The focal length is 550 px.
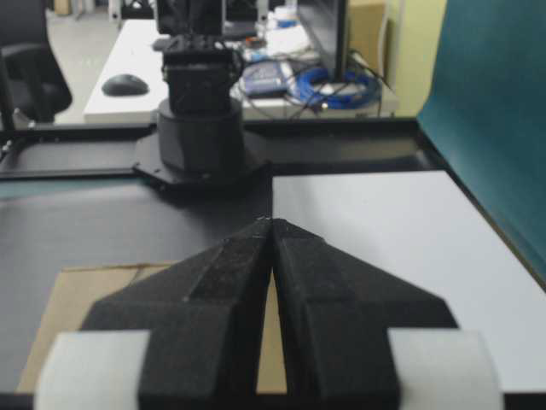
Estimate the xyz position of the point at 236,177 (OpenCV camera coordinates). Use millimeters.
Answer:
(-42, -46, 707)

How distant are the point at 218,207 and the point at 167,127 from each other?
0.388 feet

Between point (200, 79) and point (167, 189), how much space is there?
151 millimetres

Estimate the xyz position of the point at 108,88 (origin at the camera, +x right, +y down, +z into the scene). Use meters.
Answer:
(-0.337, -0.261, 1.163)

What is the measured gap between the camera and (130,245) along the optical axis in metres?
0.606

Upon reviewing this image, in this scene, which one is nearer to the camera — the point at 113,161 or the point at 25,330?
the point at 25,330

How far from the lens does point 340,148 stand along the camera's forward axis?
829 mm

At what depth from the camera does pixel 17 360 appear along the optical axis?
46.3 cm

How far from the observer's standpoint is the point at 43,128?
852 millimetres

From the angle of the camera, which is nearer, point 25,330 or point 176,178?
point 25,330

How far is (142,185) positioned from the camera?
2.382 feet

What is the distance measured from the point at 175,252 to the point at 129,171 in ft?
0.667

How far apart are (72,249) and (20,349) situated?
0.147 m

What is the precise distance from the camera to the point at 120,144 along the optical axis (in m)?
0.830

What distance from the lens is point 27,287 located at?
54.5cm

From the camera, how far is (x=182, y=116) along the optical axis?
669 mm

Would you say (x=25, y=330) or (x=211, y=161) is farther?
(x=211, y=161)

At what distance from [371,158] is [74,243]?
424 mm

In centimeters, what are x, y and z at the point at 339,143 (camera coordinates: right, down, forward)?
(10.6, -10.6, 84.5)

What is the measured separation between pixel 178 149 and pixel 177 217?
0.093 metres

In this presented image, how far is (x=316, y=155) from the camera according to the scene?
0.808 meters
